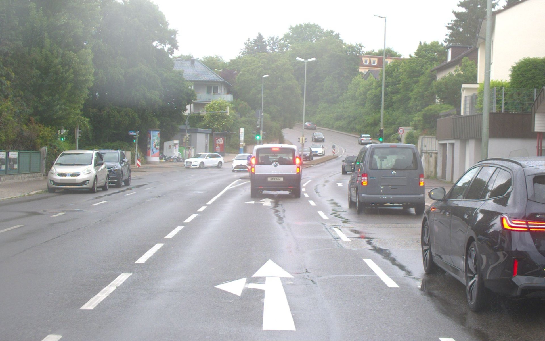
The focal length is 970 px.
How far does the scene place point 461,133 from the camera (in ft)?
167

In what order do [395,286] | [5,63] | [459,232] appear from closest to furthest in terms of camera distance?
[459,232] → [395,286] → [5,63]

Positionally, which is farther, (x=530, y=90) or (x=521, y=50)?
(x=521, y=50)

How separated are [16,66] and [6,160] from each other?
270 inches

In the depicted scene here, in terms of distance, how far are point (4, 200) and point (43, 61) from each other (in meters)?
17.3

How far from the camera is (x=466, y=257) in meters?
8.46

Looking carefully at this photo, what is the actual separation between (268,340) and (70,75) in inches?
1585

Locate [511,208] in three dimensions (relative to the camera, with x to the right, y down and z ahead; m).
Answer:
(2.07, 0.35, 8.36)

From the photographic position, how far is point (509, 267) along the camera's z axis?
26.9 feet

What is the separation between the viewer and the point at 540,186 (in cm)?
823

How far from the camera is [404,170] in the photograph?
79.3ft

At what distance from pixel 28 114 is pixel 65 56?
18.0 ft

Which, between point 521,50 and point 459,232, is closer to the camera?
point 459,232

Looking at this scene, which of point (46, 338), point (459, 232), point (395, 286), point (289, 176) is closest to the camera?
point (46, 338)

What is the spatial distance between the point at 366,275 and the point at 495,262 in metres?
4.12

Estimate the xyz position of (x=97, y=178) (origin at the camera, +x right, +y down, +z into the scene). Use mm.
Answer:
(-6386, 412, 35867)

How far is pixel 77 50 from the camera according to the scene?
48.1m

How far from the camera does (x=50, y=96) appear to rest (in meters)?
46.9

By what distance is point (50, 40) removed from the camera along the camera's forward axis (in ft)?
154

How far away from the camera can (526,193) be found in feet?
27.1

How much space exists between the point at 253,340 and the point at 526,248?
95.9 inches

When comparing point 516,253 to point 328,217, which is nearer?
point 516,253

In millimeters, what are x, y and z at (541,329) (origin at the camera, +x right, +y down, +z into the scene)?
(2307, 1373, 8280)
